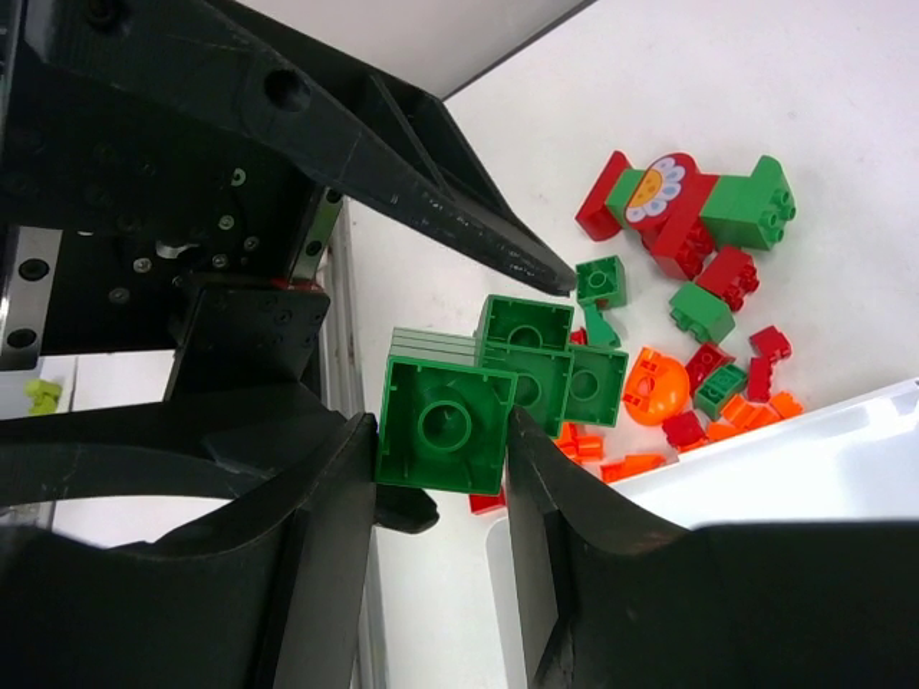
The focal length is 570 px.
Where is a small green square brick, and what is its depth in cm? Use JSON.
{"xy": [600, 279], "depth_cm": 41.3}
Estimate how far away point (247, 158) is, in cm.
15.7
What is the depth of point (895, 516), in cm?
28.1
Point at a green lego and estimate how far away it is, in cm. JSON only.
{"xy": [697, 312], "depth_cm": 35.0}
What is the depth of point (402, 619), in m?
0.409
